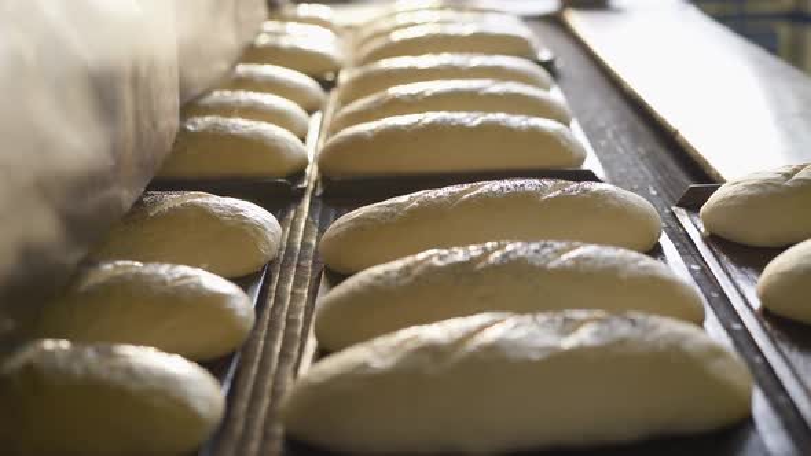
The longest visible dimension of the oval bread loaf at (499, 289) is 10.0 inches.
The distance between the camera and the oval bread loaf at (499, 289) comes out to 33.8 inches.
